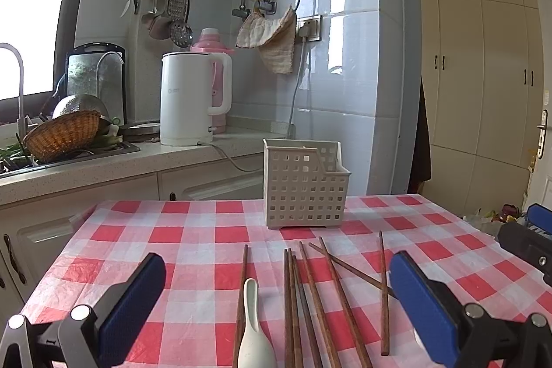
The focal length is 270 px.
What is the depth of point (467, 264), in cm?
35.4
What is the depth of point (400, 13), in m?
0.686
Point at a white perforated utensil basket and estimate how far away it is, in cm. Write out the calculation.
Location: (304, 189)
Opposite edges: (263, 184), (348, 184)
Size in pixels = 348 - 263 = 85 px
Actual size ≈ 14.7 cm
Distance = focal length × actual size / size in pixels = 270 × 14.7 / 85 = 46.7 cm
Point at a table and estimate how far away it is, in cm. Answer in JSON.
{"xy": [199, 241], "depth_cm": 41.4}
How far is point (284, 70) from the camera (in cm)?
80.8
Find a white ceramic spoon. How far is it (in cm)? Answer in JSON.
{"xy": [254, 346], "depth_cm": 21.0}
